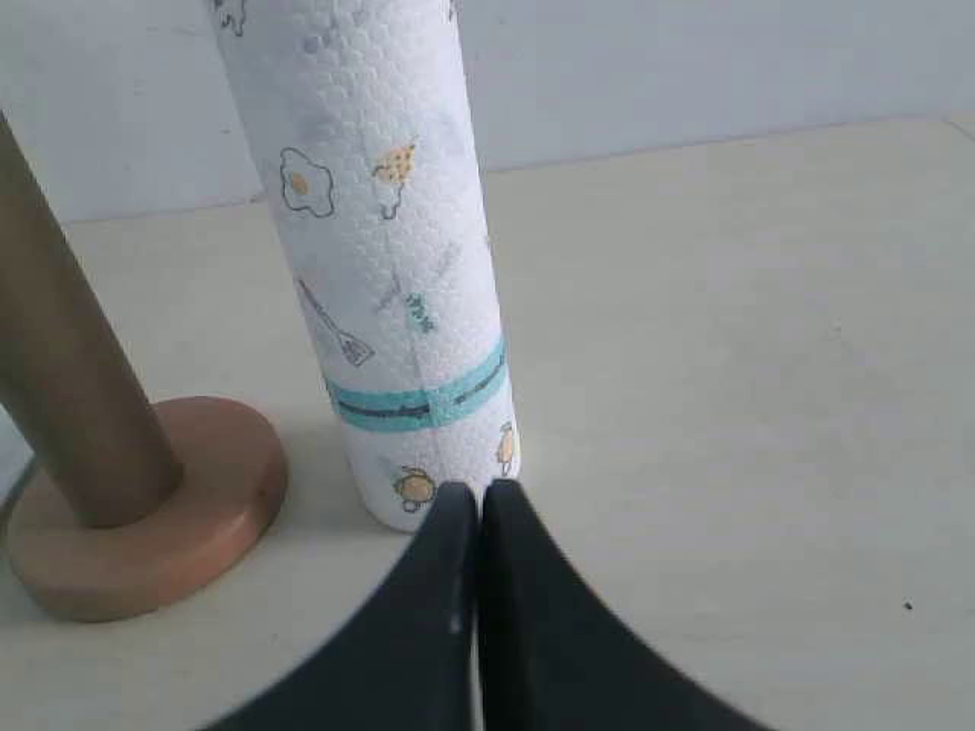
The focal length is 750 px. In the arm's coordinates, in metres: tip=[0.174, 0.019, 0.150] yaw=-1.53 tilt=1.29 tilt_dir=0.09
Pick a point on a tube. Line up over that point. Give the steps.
Tube: at (61, 381)
Spot straight below the gripper: below the image
Gap right in the image ≈ -0.188 m
Gap up in the image ≈ 0.162 m
Image right, in the arm's axes = (cos(yaw), sin(yaw)) = (cos(-1.53), sin(-1.53)) = (0.041, -0.999)
Image up, in the arm's axes = (-sin(yaw), cos(yaw)) = (0.999, 0.041)
Move = gap right * image right + gap up * image up = -0.188 * (0.041, -0.999) + 0.162 * (0.999, 0.041) = (0.154, 0.194) m
New position = tip + move = (0.174, 0.019) + (0.154, 0.194) = (0.328, 0.213) m
Length of the move = sqrt(0.154^2 + 0.194^2) = 0.248 m
Already lined up (within 0.02 m)? 0.248 >= 0.02, so no
